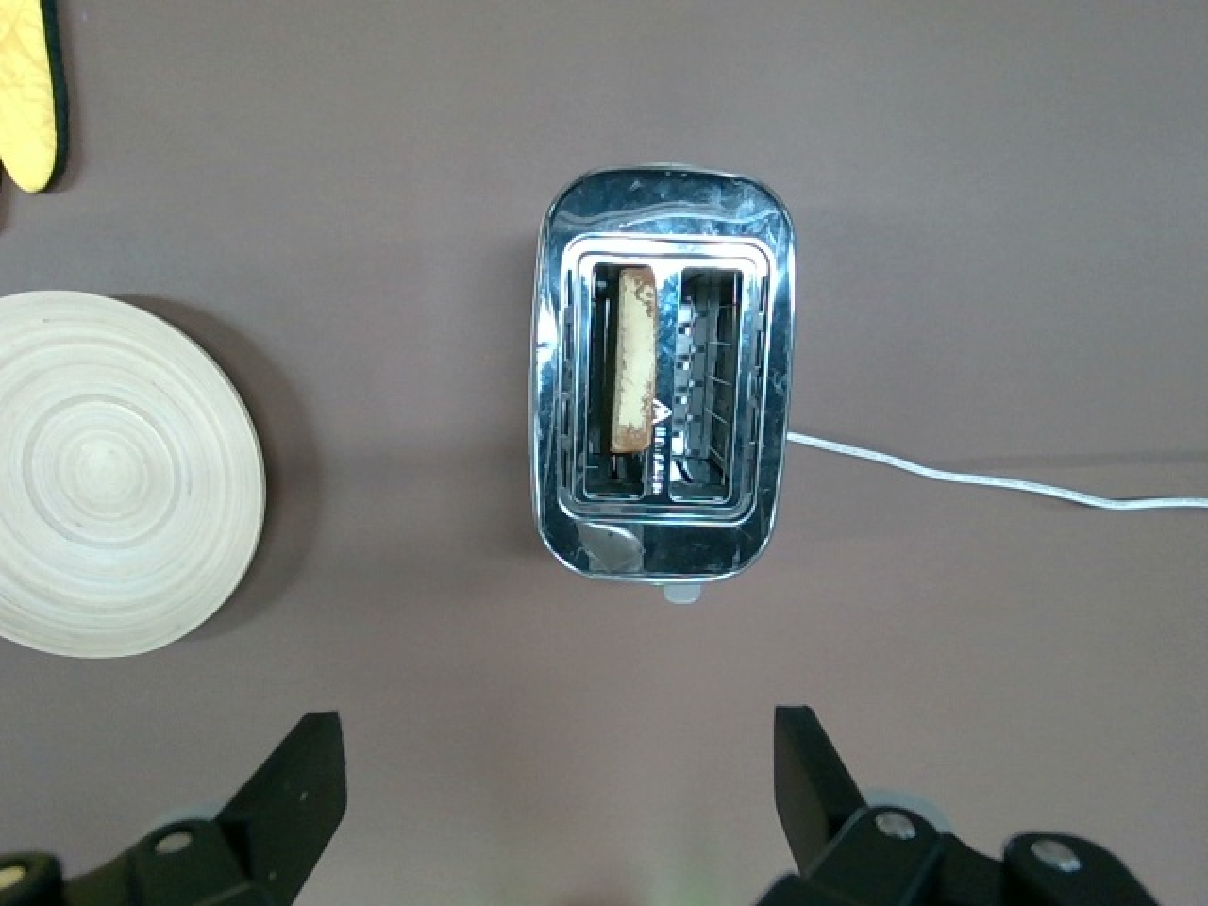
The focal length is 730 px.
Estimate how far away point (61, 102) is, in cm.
57.0
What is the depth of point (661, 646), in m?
0.651
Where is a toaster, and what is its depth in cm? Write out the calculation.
Location: (665, 263)
Edges: (650, 582), (671, 167)
Span in the image = √((671 − 650)² + (582 − 167)²) = 416 px
Real span ≈ 24.6 cm
Distance = focal length × real span ÷ span in the image = 730 × 24.6 ÷ 416 = 43.2 cm
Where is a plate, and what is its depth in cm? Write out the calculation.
Location: (133, 463)
Edges: (133, 306), (133, 654)
Span in the image = 654 − 306 = 348 px
Real span ≈ 28.7 cm
Distance = focal length × real span ÷ span in the image = 730 × 28.7 ÷ 348 = 60.2 cm
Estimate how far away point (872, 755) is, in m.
0.670
